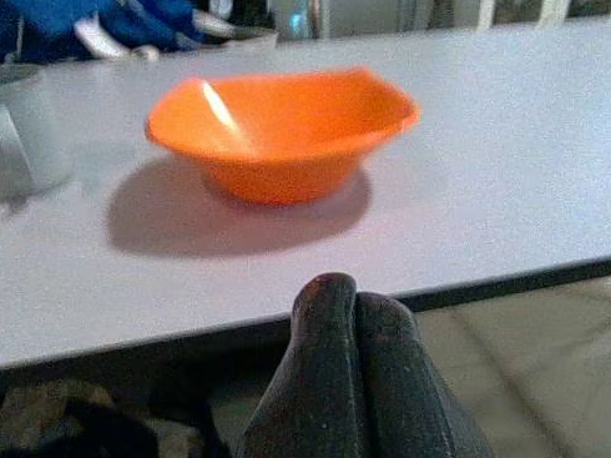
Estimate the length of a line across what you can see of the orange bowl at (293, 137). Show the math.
Real size ≈ 13.8 cm
Endpoints: (164, 146), (402, 131)
Size in the image = sqrt((402 - 164)^2 + (146 - 131)^2) = 238 px
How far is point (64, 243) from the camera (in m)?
0.301
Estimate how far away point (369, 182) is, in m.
0.356
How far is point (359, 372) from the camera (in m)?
0.070
